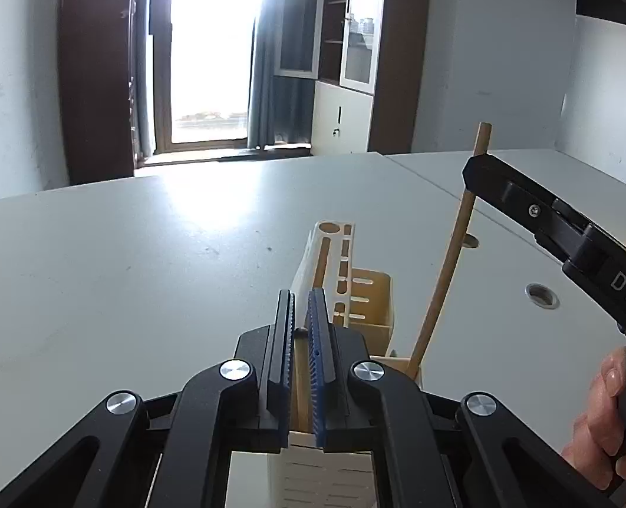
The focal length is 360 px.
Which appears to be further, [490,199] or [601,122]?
[601,122]

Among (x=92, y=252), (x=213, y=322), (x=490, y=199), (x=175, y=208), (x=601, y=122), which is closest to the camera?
(x=490, y=199)

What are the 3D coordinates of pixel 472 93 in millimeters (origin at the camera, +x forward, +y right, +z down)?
(2175, 1137, -1096)

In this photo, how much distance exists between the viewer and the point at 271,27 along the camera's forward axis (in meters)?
2.61

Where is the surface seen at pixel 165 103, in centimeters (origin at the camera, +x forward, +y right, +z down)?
(275.4, -128.2, -129.0)

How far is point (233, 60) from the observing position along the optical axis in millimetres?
2809

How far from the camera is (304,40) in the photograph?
2.66m

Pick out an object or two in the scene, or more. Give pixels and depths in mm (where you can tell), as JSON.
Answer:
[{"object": "cream slotted utensil holder", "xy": [324, 479], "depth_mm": 189}, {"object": "white table", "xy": [88, 285], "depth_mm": 442}, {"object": "wooden stick", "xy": [448, 273]}]

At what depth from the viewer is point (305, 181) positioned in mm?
814

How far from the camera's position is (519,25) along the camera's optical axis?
2003 millimetres

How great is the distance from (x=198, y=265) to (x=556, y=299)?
22.86 inches

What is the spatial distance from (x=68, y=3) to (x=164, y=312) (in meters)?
1.97

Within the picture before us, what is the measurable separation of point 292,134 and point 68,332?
121.22 inches

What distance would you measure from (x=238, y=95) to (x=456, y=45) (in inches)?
77.55

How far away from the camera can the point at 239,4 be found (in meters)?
2.52

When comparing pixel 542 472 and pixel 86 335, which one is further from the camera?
pixel 86 335

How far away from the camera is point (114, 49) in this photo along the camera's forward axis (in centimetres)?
152.3

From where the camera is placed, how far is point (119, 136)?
6.004ft
